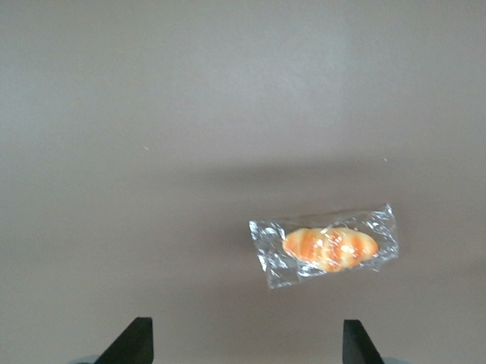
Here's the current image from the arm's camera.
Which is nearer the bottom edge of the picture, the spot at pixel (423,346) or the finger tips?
the spot at pixel (423,346)

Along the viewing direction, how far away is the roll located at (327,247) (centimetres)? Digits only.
43.9

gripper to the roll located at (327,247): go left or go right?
right

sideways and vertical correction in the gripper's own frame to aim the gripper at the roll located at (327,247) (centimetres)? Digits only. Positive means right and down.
[9.3, 5.2]

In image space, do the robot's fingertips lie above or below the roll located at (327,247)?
below

